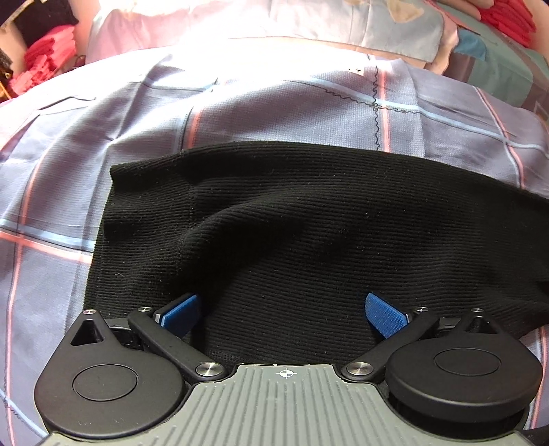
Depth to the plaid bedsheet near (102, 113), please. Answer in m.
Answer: approximately 0.171 m
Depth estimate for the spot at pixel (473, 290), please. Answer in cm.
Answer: approximately 13.3 cm
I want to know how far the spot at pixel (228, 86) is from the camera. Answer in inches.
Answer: approximately 7.5 in
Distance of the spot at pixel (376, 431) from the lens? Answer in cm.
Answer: approximately 4.1 cm
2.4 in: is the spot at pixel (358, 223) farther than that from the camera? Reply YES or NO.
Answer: YES
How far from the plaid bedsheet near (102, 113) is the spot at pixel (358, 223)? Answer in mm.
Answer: approximately 234 mm
